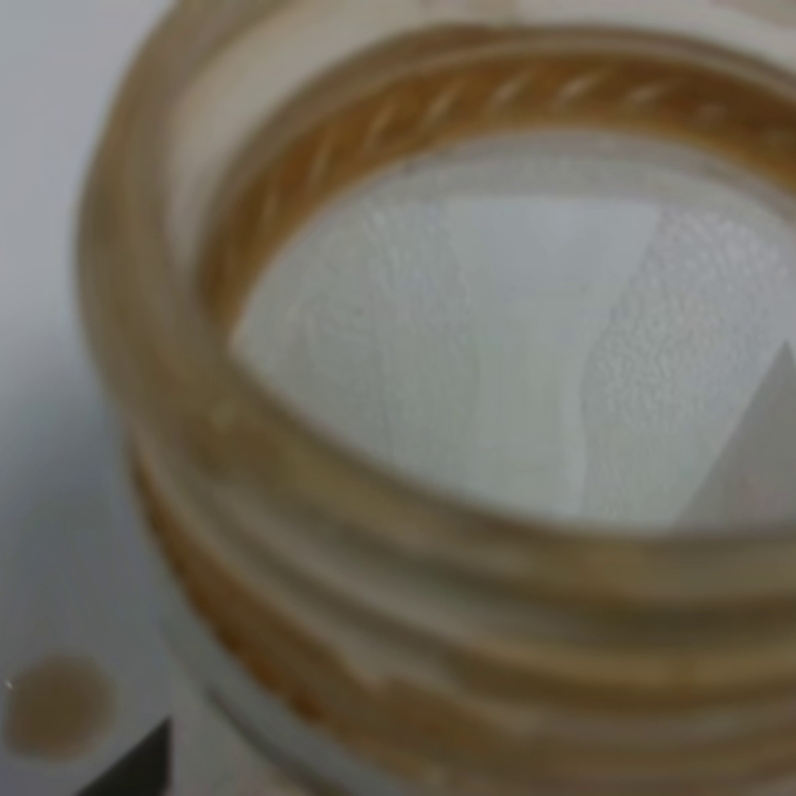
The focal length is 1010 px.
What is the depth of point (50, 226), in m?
0.218
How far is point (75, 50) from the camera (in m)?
0.249
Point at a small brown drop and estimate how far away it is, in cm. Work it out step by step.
Location: (62, 700)
Opposite edges: (58, 657), (58, 760)
Size in pixels = 760 - 657 = 103 px
Real size ≈ 1.6 cm
Depth = focal length × real size / size in pixels = 1010 × 1.6 / 103 = 15.7 cm
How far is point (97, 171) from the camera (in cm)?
23.4
